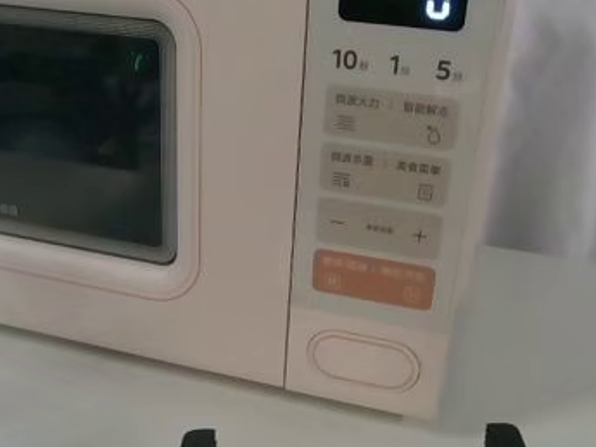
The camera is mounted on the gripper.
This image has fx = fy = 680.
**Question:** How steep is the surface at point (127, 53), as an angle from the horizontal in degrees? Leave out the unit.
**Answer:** 86

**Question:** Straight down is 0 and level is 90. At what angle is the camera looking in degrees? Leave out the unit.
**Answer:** 67

